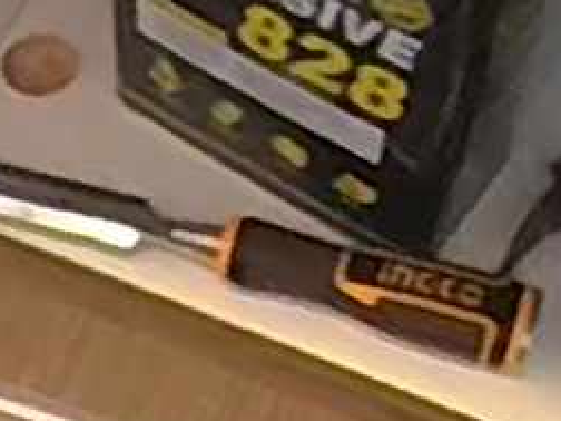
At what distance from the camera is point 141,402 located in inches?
28.78

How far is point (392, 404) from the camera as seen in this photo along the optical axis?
70.9 centimetres

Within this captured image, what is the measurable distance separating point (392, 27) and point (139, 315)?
187mm

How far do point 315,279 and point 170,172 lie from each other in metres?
0.101

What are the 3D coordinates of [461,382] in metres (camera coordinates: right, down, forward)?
(0.074, 0.070, 0.703)

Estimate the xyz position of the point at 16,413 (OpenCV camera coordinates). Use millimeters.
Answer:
(-116, 89, 749)

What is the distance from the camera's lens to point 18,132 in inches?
30.72

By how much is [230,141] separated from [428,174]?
3.59 inches

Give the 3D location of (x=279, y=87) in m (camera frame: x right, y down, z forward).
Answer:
(-0.001, -0.049, 0.684)

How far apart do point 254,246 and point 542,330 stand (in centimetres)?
12.3

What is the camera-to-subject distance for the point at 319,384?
0.715 metres

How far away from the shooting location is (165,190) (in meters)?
0.771

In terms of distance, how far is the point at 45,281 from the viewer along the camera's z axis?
2.417 ft

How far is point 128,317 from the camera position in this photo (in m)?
0.730

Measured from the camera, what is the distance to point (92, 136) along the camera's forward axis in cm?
78.2

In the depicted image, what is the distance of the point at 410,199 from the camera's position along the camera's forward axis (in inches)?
27.76
